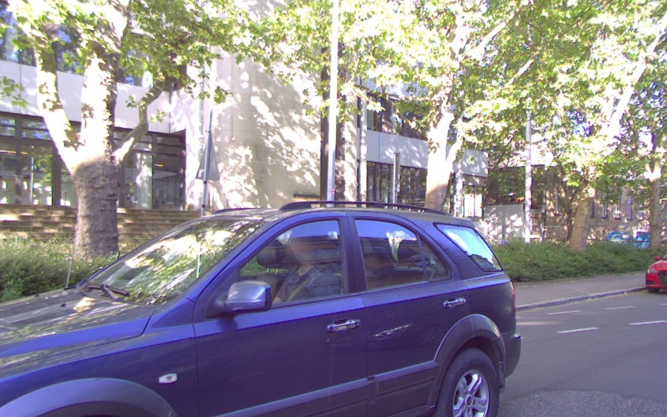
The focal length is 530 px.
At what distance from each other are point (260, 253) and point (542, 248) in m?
18.0

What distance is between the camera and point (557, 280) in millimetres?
17103

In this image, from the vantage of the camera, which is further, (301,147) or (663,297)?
(301,147)

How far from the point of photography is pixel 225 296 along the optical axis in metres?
4.28

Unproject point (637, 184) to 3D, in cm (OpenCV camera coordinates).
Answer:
(2842, -213, 5055)

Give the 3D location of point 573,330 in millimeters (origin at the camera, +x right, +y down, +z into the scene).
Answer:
(3898, 1926, 8672)

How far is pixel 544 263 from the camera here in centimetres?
1708

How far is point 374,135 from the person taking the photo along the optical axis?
99.3 ft

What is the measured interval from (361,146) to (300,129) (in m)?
4.49

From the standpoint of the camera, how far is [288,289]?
345 centimetres

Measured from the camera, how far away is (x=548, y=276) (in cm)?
1689

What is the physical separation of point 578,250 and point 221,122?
13.7 meters

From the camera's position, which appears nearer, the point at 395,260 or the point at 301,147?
the point at 395,260

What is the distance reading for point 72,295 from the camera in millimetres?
2740

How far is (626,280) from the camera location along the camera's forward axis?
1774 cm

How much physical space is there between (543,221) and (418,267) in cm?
4820

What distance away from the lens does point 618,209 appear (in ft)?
196

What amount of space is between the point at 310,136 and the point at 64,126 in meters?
12.9

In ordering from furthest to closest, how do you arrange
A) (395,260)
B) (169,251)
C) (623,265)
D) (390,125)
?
1. (390,125)
2. (623,265)
3. (395,260)
4. (169,251)

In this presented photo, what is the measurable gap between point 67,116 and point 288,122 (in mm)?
11878

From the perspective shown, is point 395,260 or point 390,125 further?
point 390,125

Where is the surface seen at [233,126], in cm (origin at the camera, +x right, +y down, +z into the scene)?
(-360, -284, 1911)

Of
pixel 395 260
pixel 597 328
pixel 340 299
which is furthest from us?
pixel 597 328
